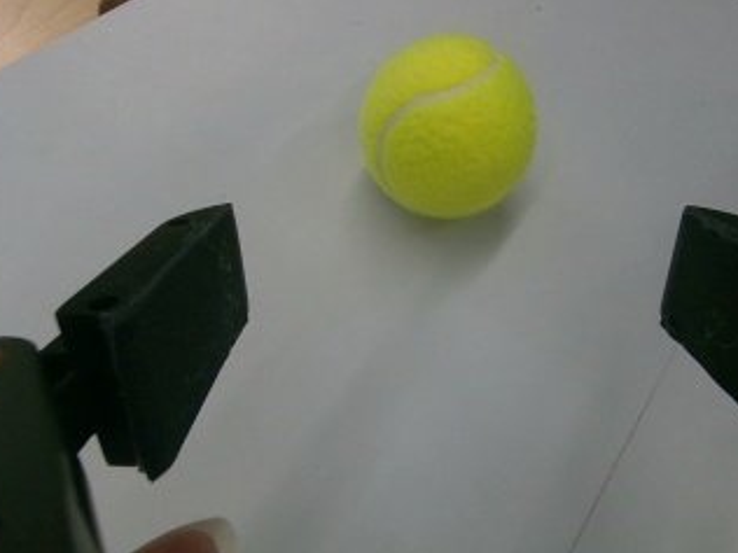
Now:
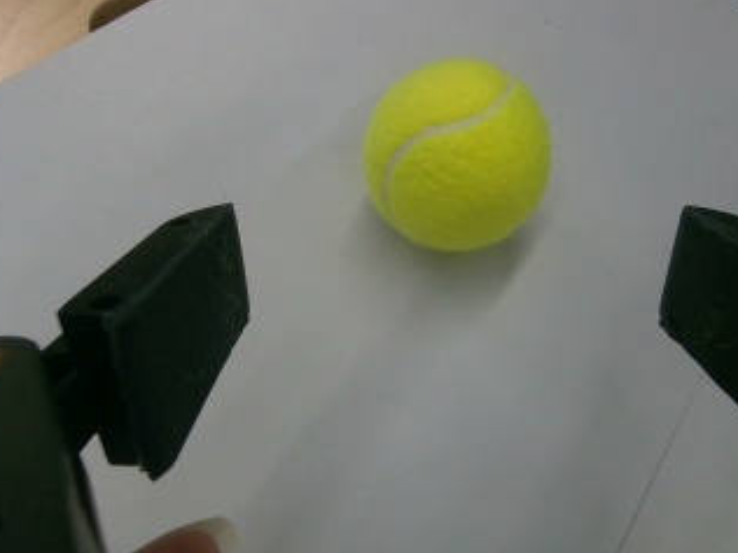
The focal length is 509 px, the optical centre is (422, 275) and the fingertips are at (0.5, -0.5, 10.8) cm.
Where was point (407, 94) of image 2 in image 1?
[401, 66]
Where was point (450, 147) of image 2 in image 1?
[440, 114]
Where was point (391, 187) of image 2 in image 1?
[385, 154]
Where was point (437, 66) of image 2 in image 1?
[429, 40]
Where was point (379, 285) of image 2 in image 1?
[375, 252]
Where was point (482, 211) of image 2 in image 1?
[471, 175]
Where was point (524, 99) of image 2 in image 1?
[510, 71]
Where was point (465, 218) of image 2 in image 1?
[455, 182]
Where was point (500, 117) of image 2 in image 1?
[488, 87]
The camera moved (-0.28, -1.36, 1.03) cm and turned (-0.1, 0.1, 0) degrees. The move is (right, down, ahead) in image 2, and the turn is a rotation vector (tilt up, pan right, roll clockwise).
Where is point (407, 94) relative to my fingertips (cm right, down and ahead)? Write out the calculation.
Same point in image 1: (401, 66)
Lens distortion: small
With the camera's turn undone = (401, 66) rotated by (0.1, -0.1, 0) degrees = (400, 65)
Shift in y = 65 - 94 = -29 px
Pixels from centre = 65 - 275 = -210 px
Depth = (focal length · move down - pixels from centre · move ahead) / shift = (509 · (-1.36) - (-210) · 1.03) / (-29) = (-692.24 - (-216.3)) / (-29) = -475.94 / (-29) = 16.4 cm
Right of the camera = (x - centre x) · depth / focal length = (407 - 422) · 16.4 / 509 = -0.5 cm
Down from the camera = (y - centre y) · depth / focal length = (94 - 275) · 16.4 / 509 = -5.8 cm
From the fingertips = (right, down, depth) - fingertips = (-0.5, -5.8, 16.4) - (0.5, -0.5, 10.8) = (-1.0, -5.3, 5.6) cm
Would closing now pinch that exact spot? no
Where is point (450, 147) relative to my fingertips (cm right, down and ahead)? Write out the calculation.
Same point in image 1: (440, 114)
Lens distortion: small
With the camera's turn undone = (440, 114) rotated by (0.1, -0.1, 0) degrees = (439, 113)
Shift in y = 113 - 147 = -34 px
Pixels from centre = 113 - 275 = -162 px
Depth = (focal length · move down - pixels from centre · move ahead) / shift = (509 · (-1.36) - (-162) · 1.03) / (-34) = (-692.24 - (-166.86)) / (-34) = -525.38 / (-34) = 15.5 cm
Right of the camera = (x - centre x) · depth / focal length = (450 - 422) · 15.5 / 509 = 0.9 cm
Down from the camera = (y - centre y) · depth / focal length = (147 - 275) · 15.5 / 509 = -3.9 cm
From the fingertips = (right, down, depth) - fingertips = (0.9, -3.9, 15.5) - (0.5, -0.5, 10.8) = (0.4, -3.4, 4.7) cm
Would closing now pinch that exact spot? no
